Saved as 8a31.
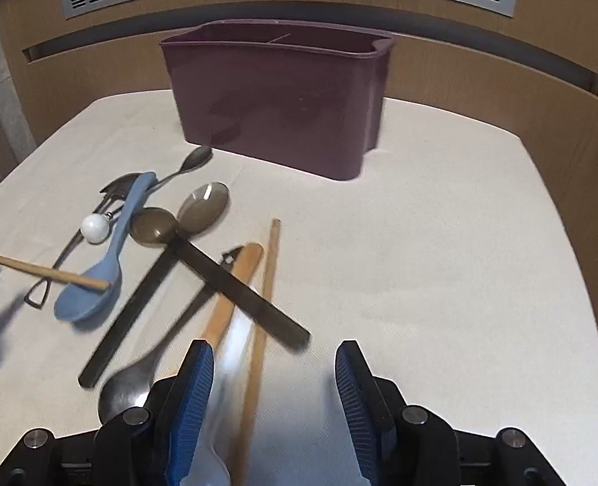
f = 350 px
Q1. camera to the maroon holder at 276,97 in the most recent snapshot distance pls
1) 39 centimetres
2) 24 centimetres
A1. 2

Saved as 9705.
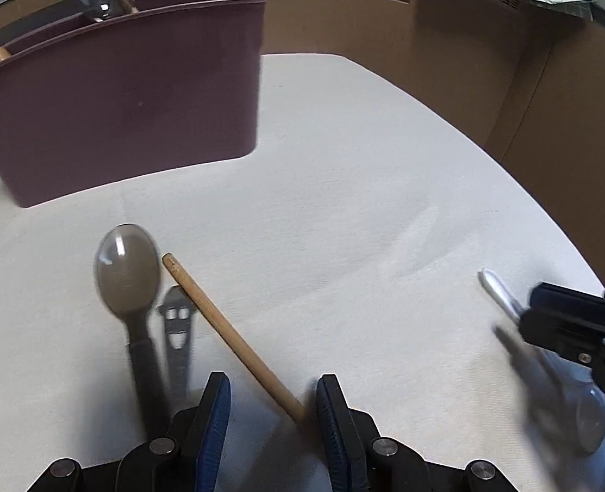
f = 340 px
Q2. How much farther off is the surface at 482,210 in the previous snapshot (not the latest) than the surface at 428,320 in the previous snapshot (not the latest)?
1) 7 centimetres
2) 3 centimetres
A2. 1

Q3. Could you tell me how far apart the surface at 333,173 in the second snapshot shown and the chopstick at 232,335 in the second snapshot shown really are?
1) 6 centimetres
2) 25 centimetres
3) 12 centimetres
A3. 3

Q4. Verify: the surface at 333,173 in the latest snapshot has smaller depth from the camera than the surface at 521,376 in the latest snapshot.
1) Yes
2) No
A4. 2

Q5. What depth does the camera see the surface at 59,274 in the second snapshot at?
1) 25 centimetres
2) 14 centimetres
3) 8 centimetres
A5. 2

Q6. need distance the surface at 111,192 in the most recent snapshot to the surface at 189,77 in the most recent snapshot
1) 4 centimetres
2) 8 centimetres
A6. 2

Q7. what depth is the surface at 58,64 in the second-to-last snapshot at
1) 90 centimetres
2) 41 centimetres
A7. 2

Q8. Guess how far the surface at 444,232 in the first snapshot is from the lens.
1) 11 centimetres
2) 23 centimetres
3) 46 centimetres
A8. 2

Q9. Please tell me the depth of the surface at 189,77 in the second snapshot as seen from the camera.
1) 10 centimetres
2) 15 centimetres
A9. 2

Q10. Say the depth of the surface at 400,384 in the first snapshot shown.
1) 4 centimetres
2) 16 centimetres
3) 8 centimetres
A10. 2

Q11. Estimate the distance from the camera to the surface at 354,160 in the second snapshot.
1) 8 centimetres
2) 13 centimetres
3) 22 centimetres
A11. 3

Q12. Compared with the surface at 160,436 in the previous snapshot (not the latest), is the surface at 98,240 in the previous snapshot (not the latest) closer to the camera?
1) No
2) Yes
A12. 1

